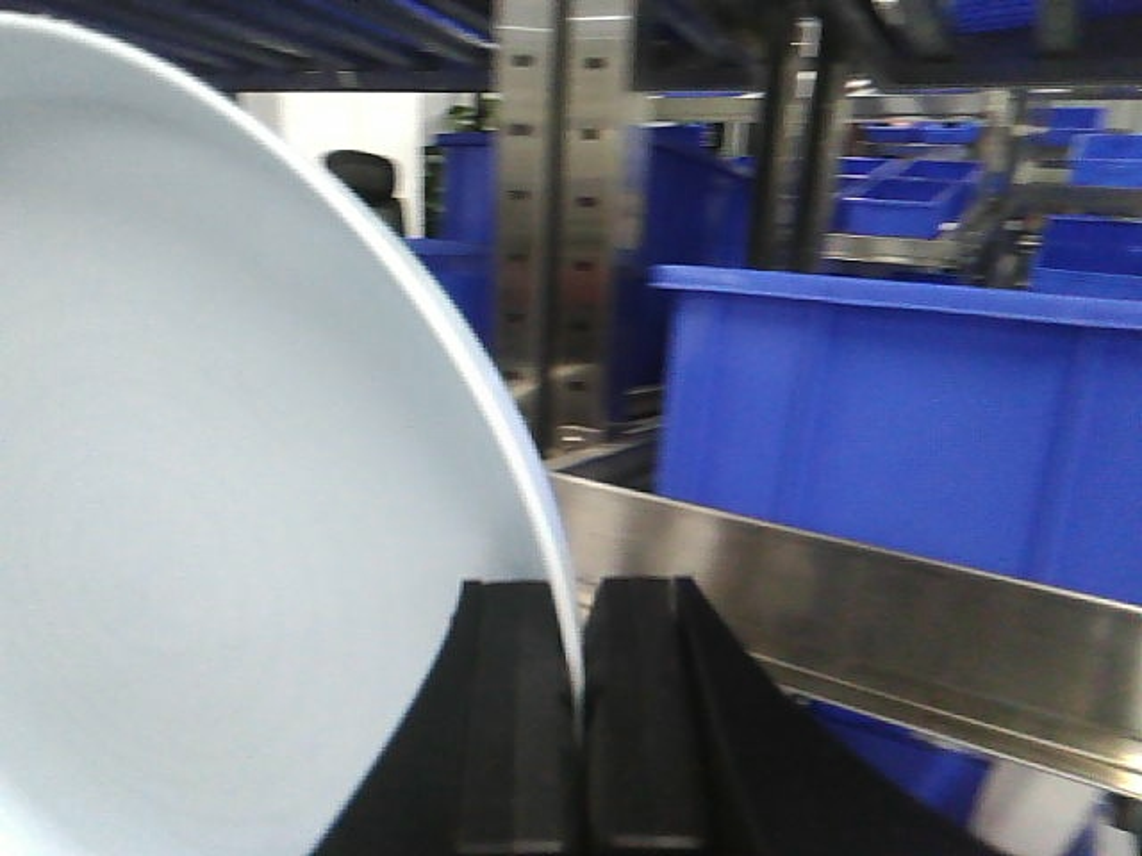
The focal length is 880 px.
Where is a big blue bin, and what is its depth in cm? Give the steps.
Location: (950, 423)
Opposite edges: (888, 546), (912, 284)
Apparent span = √((912 − 888)² + (546 − 284)²) = 263 px
Real span ≈ 15.1 cm
Depth = focal length × real span / apparent span = 880 × 15.1 / 263 = 50.5 cm
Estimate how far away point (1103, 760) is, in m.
0.45
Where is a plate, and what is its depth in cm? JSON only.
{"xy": [268, 453], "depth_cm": 14.4}
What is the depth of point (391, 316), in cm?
12.3
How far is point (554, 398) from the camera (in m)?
0.73
